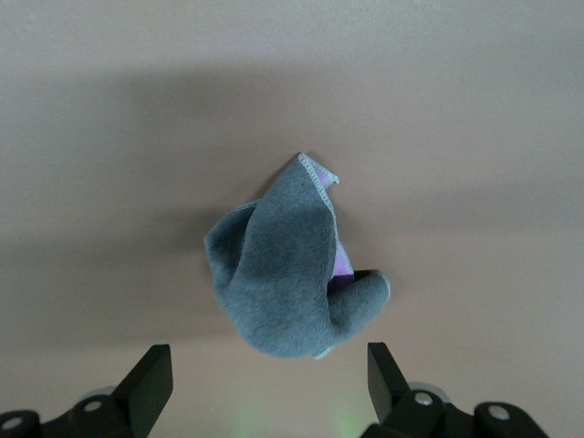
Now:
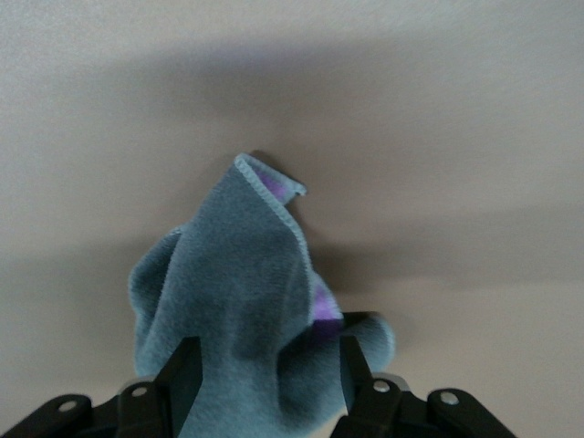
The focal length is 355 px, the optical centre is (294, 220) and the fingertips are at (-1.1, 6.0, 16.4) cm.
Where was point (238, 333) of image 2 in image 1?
[301, 273]
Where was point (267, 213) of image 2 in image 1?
[315, 194]
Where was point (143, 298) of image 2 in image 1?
[222, 254]
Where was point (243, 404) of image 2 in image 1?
[307, 317]
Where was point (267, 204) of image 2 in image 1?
[316, 188]
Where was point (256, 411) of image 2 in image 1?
[317, 320]
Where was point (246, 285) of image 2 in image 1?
[304, 241]
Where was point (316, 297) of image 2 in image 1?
[338, 257]
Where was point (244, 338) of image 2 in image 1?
[305, 275]
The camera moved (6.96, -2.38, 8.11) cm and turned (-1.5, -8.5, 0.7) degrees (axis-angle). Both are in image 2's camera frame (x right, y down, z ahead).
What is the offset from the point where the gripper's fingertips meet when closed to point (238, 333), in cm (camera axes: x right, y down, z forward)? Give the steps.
Match in image 1: (301, 273)
Lens distortion: small
With the camera's turn undone = (301, 273) rotated by (1.5, 8.5, -0.7) degrees = (355, 264)
Disparity in x = 355 - 238 = 117 px
Pixels from centre = 355 - 294 = 61 px
Depth = (focal length · move right - pixels from centre · move ahead) / disparity = (355 · 6.96 - 61 · 8.11) / 117 = (2470.8 - 494.71) / 117 = 1976.09 / 117 = 16.9 cm
Right of the camera = (x - centre x) · depth / focal length = (238 - 294) · 16.9 / 355 = -2.7 cm
Down from the camera = (y - centre y) · depth / focal length = (333 - 220) · 16.9 / 355 = 5.4 cm
Offset = (right, down, depth) - fingertips = (-2.7, 5.4, 16.9) - (-1.1, 6.0, 16.4) = (-1.6, -0.6, 0.5) cm
Between the fingers? maybe
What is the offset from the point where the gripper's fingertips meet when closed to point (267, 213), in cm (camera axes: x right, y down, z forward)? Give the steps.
Match in image 1: (315, 194)
Lens distortion: small
With the camera's turn undone = (315, 194) rotated by (1.5, 8.5, -0.7) degrees = (368, 183)
Disparity in x = 368 - 267 = 101 px
Pixels from centre = 368 - 294 = 74 px
Depth = (focal length · move right - pixels from centre · move ahead) / disparity = (355 · 6.96 - 74 · 8.11) / 101 = (2470.8 - 600.14) / 101 = 1870.66 / 101 = 18.5 cm
Right of the camera = (x - centre x) · depth / focal length = (267 - 294) · 18.5 / 355 = -1.4 cm
Down from the camera = (y - centre y) · depth / focal length = (213 - 220) · 18.5 / 355 = -0.4 cm
Offset = (right, down, depth) - fingertips = (-1.4, -0.4, 18.5) - (-1.1, 6.0, 16.4) = (-0.3, -6.4, 2.1) cm
Between the fingers? no
